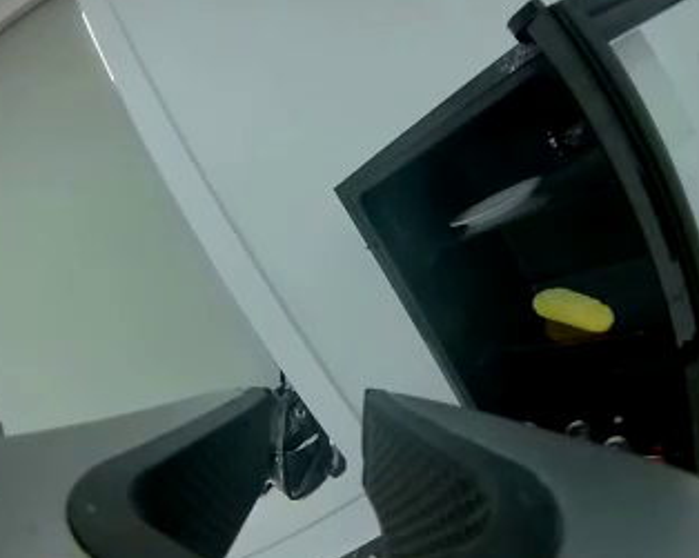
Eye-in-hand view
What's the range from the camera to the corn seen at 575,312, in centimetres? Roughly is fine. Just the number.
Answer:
47
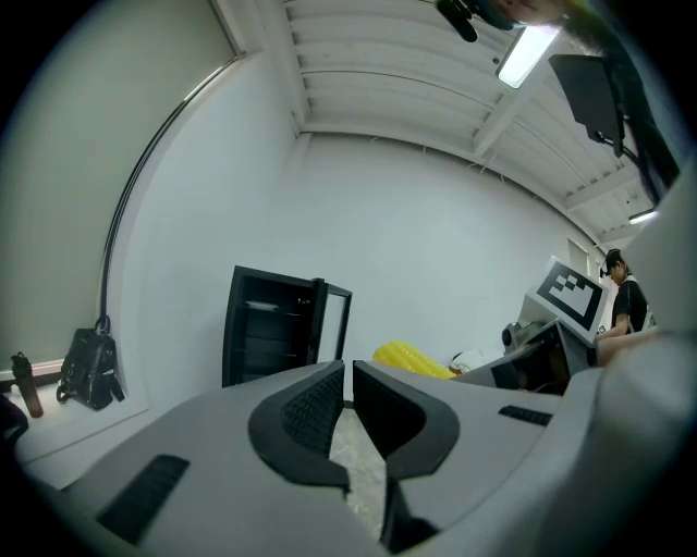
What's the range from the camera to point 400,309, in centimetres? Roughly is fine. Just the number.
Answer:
132
